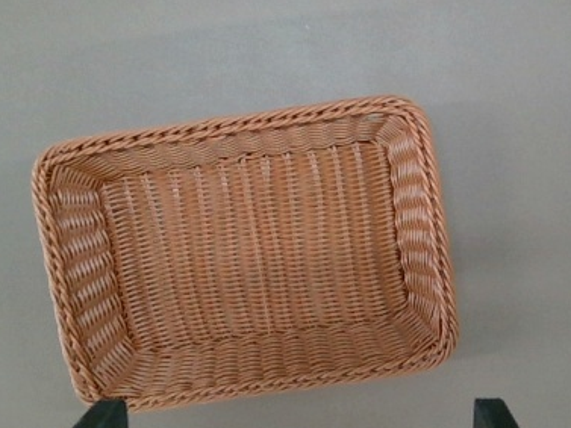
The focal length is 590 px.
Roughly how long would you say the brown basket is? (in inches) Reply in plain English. Approximately 13.4 inches.
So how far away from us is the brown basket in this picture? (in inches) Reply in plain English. Looks like 22.0 inches.
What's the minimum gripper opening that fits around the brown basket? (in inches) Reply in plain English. I'd estimate 9.4 inches.
